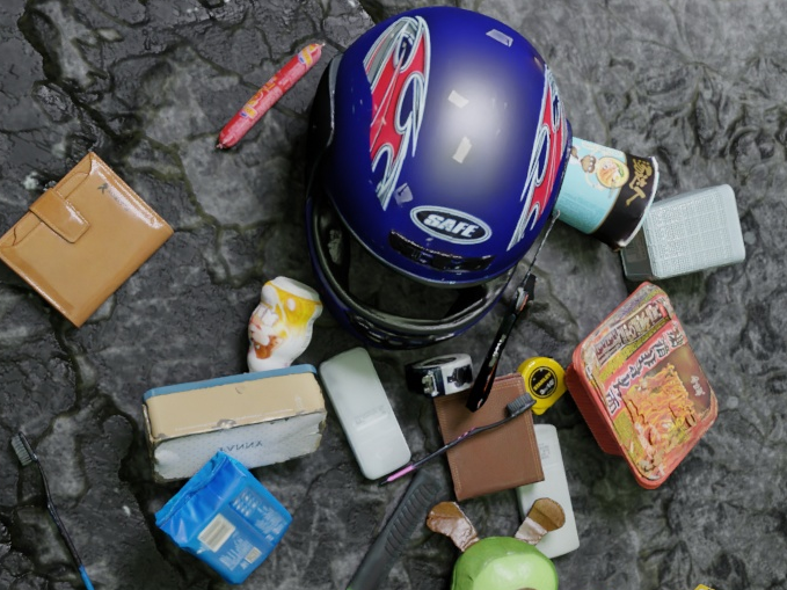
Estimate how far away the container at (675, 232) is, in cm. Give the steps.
Opposite edges: (619, 252), (741, 227)
True size ≈ 13.9 cm
Apparent size = √((741 − 619)² + (252 − 227)²) = 125 px
Focal length ≈ 1060 px
Distance from the camera = focal length × true size / apparent size = 1060 × 13.9 / 125 = 117.9 cm
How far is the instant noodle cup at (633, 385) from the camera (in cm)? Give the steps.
Opposite edges: (591, 331), (699, 441)
True size ≈ 17.0 cm
Apparent size = √((699 − 591)² + (441 − 331)²) = 154 px
Distance from the camera = focal length × true size / apparent size = 1060 × 17.0 / 154 = 117.0 cm
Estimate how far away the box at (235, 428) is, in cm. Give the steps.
Opposite edges: (148, 437), (326, 408)
True size ≈ 17.4 cm
Apparent size = √((326 − 148)² + (437 − 408)²) = 180 px
Distance from the camera = focal length × true size / apparent size = 1060 × 17.4 / 180 = 102.5 cm
